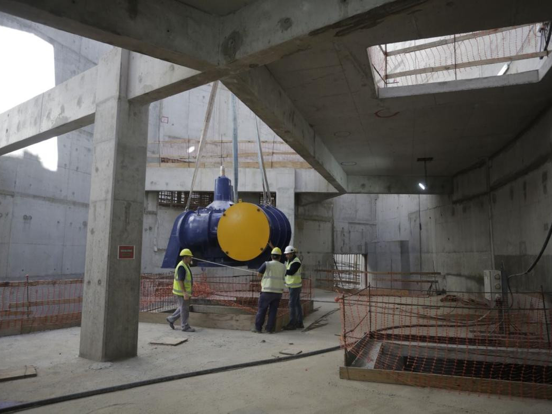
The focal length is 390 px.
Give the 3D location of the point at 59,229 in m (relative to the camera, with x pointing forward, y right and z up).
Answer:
(12.08, -6.57, -0.67)

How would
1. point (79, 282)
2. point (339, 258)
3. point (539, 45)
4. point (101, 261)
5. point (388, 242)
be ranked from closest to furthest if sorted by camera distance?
point (101, 261)
point (539, 45)
point (79, 282)
point (388, 242)
point (339, 258)

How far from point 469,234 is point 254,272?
8460 millimetres

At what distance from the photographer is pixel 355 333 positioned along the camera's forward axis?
7991 mm

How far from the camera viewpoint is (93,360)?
6.07m

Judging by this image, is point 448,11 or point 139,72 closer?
point 448,11

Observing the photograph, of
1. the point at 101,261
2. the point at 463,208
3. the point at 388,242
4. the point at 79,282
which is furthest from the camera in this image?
the point at 388,242

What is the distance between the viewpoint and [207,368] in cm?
560

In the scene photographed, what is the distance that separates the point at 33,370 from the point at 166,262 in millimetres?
3470

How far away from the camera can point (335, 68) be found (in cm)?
652

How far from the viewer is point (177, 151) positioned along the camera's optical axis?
63.2 ft

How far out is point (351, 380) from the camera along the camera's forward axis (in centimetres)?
518

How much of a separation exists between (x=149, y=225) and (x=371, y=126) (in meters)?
11.9

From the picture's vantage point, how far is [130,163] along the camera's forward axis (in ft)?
21.3

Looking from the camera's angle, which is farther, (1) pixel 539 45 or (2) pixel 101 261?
(1) pixel 539 45

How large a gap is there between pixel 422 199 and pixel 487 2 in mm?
13998

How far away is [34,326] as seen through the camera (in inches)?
329

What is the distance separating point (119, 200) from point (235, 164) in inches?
109

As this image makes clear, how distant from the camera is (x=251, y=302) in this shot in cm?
1069

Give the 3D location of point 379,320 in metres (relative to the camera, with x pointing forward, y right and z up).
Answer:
(9.59, 2.56, -2.81)

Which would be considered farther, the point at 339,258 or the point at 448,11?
the point at 339,258

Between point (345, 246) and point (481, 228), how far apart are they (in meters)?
10.7

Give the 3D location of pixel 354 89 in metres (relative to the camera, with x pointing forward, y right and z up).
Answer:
(7.30, 1.49, 2.20)
